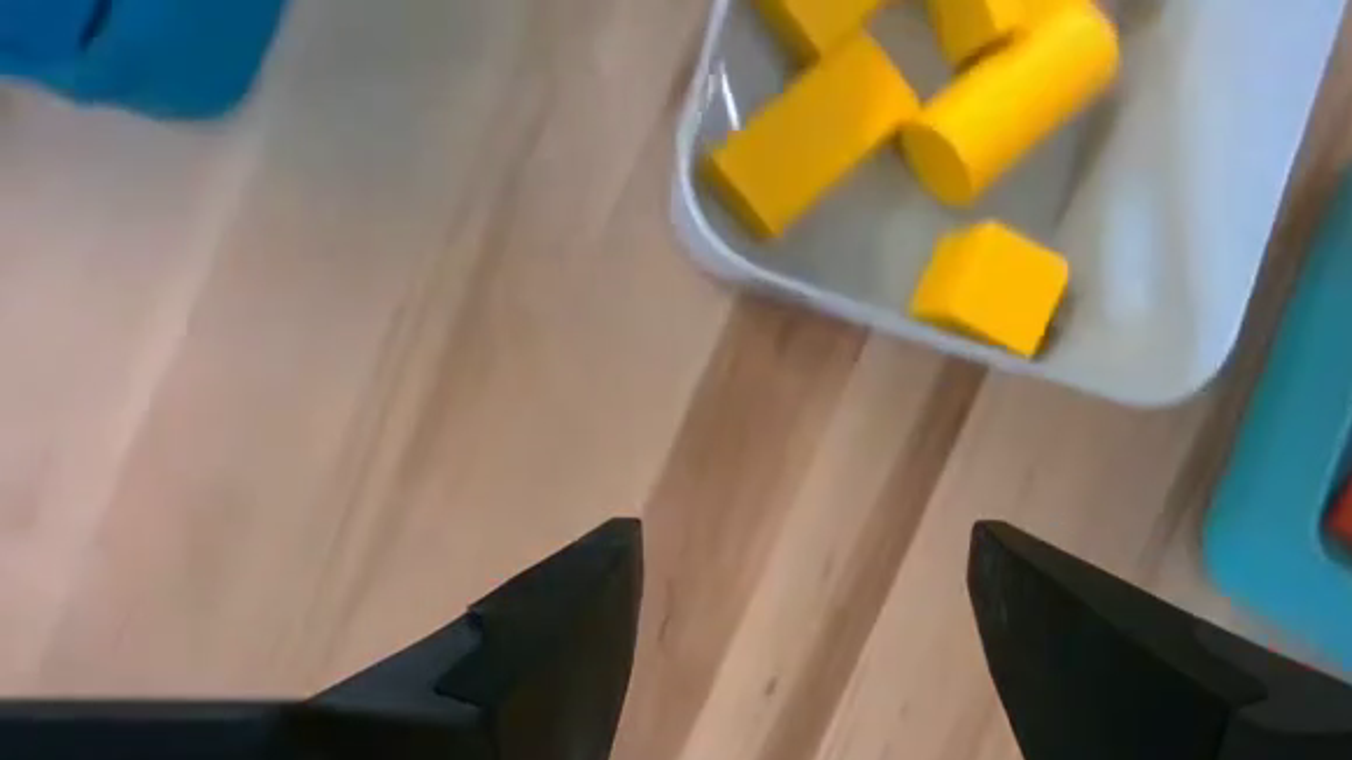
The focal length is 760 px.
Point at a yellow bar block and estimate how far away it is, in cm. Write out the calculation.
Pixel: (1008, 103)
Edges: (981, 61), (1044, 135)
Apparent span = sqrt((1044 - 981)^2 + (135 - 61)^2) = 97 px
Actual span: about 2.8 cm
Depth = focal length * actual span / apparent span = 760 * 2.8 / 97 = 21.9 cm
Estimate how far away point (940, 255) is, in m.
0.234
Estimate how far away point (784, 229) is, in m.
0.230
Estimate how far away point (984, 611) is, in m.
0.101
